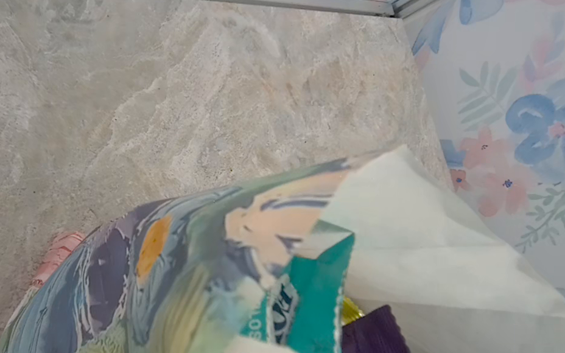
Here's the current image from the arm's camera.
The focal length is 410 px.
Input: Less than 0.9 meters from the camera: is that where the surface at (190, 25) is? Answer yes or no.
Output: yes
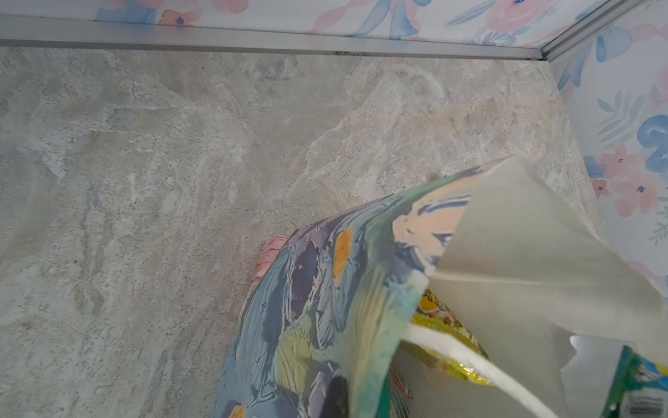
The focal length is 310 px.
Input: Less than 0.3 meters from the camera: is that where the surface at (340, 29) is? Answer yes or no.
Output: no
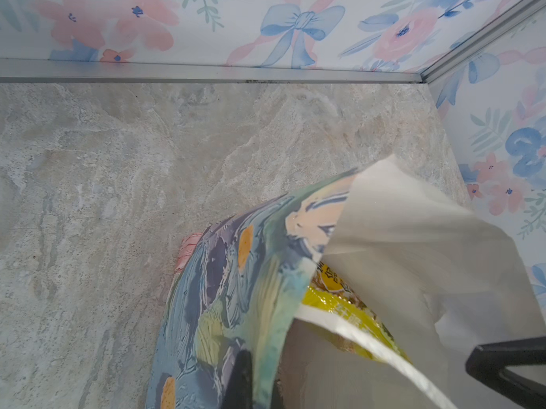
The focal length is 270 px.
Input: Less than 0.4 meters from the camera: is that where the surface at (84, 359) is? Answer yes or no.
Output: yes
